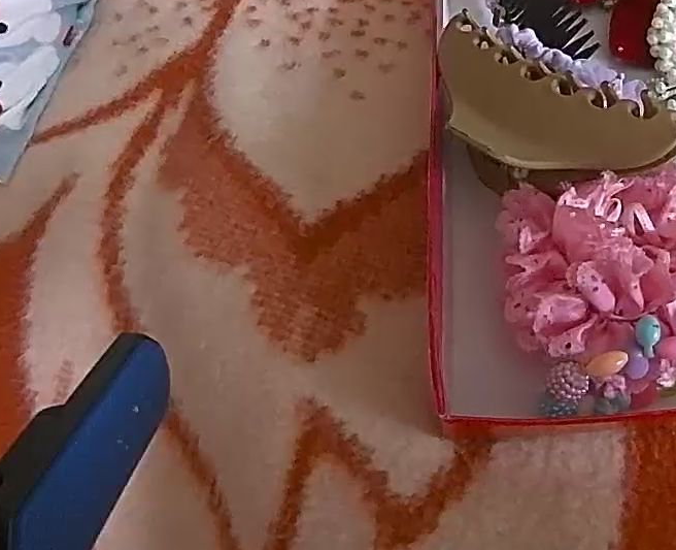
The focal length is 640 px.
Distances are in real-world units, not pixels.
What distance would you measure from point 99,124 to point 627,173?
261 millimetres

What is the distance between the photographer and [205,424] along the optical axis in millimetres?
231

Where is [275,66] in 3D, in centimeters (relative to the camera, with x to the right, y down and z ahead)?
(-3.3, -10.5, 31.2)

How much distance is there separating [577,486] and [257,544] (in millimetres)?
107

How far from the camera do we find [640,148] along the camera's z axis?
19.6 cm

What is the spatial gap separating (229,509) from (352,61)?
0.701 ft

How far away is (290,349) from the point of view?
229 millimetres

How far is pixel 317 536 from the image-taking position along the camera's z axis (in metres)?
0.19

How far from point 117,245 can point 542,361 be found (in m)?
0.19

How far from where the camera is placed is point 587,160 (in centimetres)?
20.5

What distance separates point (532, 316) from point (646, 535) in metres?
0.08

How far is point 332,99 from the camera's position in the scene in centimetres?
29.3

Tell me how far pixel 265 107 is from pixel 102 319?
0.413 feet

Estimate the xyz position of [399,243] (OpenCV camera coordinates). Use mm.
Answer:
(24, -13, 250)

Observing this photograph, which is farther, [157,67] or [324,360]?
[157,67]

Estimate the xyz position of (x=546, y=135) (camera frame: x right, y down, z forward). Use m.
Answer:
(0.074, -0.049, 0.214)

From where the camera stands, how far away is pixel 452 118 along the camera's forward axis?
0.23m

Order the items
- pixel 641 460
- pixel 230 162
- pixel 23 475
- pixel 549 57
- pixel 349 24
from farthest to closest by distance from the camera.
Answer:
pixel 349 24, pixel 230 162, pixel 549 57, pixel 641 460, pixel 23 475

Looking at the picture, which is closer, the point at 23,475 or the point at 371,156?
the point at 23,475

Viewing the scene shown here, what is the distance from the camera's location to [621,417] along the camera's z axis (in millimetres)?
177

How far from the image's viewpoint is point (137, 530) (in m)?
0.23

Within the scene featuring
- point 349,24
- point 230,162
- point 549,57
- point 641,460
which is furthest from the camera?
point 349,24
